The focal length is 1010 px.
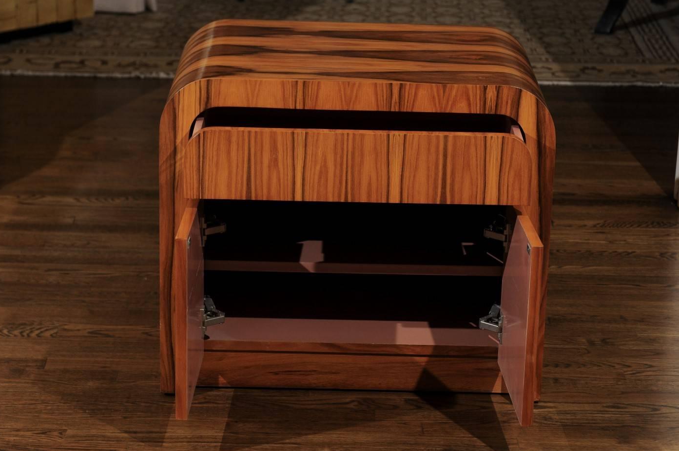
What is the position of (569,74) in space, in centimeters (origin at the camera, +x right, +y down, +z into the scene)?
(89, -59, 393)

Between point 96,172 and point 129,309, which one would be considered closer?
point 129,309

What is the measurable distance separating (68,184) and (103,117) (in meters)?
0.64

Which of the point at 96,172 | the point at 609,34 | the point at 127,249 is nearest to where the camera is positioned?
the point at 127,249

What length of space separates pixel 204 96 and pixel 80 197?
4.12 feet

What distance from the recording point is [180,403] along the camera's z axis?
1.41 meters

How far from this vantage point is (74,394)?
5.68ft

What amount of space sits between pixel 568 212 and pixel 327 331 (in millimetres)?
1097

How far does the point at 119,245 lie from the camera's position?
2379mm

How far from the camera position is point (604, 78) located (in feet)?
12.8

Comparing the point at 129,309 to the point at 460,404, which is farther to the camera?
the point at 129,309

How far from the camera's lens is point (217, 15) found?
4875 mm

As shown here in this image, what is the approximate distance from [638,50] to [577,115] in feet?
3.33

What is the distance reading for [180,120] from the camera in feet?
5.03

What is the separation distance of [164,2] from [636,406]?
155 inches

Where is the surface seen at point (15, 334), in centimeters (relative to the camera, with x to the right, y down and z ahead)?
(-62, 21, 194)

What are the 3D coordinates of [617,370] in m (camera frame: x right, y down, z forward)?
(0.51, 0.26, 1.84)

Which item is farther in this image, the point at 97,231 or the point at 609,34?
the point at 609,34

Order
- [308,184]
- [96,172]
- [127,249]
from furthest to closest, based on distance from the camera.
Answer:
[96,172]
[127,249]
[308,184]

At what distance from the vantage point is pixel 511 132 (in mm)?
1607

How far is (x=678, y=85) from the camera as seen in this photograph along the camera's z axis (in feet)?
12.5

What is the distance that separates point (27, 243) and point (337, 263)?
0.96 m

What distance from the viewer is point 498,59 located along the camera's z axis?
5.47ft
